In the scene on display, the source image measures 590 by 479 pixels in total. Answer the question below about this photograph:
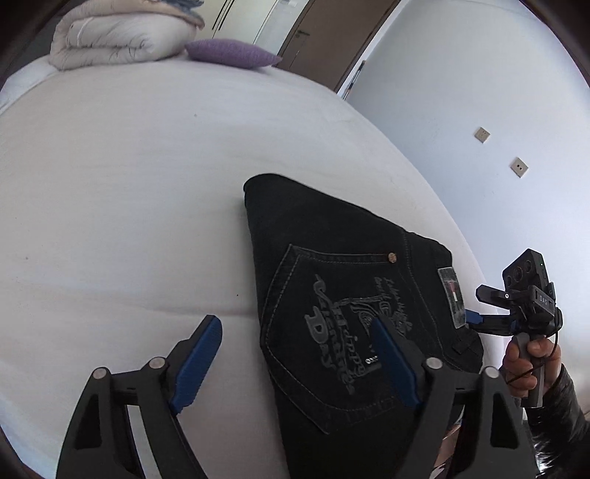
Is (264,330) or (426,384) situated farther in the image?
(264,330)

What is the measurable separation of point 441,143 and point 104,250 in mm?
1860

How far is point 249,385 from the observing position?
0.12m

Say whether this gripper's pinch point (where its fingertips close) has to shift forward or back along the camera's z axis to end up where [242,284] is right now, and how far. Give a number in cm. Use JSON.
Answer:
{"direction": "forward", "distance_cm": 3.8}

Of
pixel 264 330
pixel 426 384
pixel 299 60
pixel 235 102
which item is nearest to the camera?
pixel 426 384

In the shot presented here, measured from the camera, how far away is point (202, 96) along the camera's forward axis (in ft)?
1.21

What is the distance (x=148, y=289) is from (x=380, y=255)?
0.20 m

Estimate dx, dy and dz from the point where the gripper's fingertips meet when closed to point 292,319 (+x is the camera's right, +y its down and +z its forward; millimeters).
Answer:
(-1, 6, 9)

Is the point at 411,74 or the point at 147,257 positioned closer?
the point at 147,257

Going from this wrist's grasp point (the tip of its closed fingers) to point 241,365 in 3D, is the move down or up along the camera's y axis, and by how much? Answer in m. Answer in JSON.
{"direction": "down", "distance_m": 0.037}

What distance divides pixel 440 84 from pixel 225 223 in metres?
2.10

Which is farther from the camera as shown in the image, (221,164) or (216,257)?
(221,164)

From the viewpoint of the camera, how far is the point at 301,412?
0.11 metres

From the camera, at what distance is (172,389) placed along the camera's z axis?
0.197ft

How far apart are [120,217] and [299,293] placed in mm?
163

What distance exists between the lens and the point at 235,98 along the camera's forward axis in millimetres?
419

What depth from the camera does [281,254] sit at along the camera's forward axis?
16.5cm

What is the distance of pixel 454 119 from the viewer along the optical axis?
1149mm

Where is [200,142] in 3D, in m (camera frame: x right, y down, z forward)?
(-0.124, -0.147, 0.261)

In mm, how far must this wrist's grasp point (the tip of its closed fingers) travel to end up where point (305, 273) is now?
39

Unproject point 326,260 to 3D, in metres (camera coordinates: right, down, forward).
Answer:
(0.025, 0.005, 0.180)

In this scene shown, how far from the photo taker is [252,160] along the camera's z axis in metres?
0.28

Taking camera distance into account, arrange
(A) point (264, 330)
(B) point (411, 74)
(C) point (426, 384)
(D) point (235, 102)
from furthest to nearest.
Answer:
(B) point (411, 74), (D) point (235, 102), (A) point (264, 330), (C) point (426, 384)

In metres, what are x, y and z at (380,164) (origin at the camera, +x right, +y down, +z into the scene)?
(0.199, -0.206, 0.477)

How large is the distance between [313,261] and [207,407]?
126 millimetres

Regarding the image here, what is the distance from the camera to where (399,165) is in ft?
1.80

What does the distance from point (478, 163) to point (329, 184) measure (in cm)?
141.6
